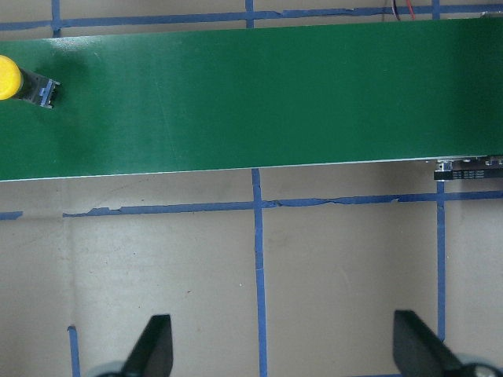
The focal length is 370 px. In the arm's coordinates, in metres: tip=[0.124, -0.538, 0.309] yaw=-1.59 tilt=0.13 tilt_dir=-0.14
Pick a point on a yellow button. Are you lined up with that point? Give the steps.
Yellow button: pixel (11, 78)
Spot straight below the gripper: (259, 236)
Offset right in the image ≈ -0.228 m
Offset up in the image ≈ 0.166 m
Image right, in the arm's axes = (cos(yaw), sin(yaw)) = (cos(-1.59), sin(-1.59)) = (-0.019, -1.000)
Image up, in the arm's axes = (-sin(yaw), cos(yaw)) = (1.000, -0.019)
Move = offset right · image right + offset up · image up = -0.228 · (-0.019, -1.000) + 0.166 · (1.000, -0.019) = (0.170, 0.225) m
Target = tip + move = (0.124, -0.538) + (0.170, 0.225) = (0.294, -0.313) m
Distance to move = √(0.170² + 0.225²) = 0.282 m
Lined up (within 0.02 m)? 0.282 ≥ 0.02, so no
